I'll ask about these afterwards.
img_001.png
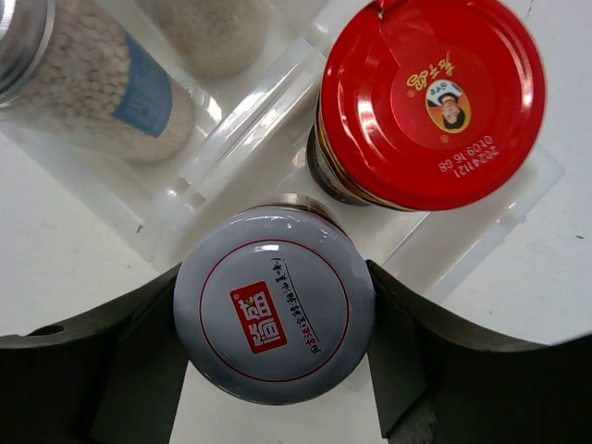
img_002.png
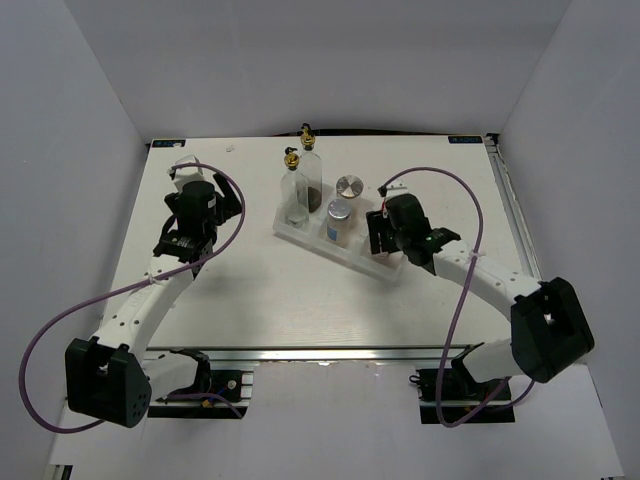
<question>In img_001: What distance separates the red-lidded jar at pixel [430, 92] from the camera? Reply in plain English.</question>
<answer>Roughly 10.2 cm.</answer>
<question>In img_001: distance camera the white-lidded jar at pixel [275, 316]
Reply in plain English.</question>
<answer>Depth: 10.1 cm.</answer>
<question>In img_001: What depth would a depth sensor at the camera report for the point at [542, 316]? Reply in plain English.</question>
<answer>I'd estimate 24.8 cm.</answer>
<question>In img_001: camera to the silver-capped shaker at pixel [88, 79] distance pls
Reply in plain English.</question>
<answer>Roughly 12.3 cm.</answer>
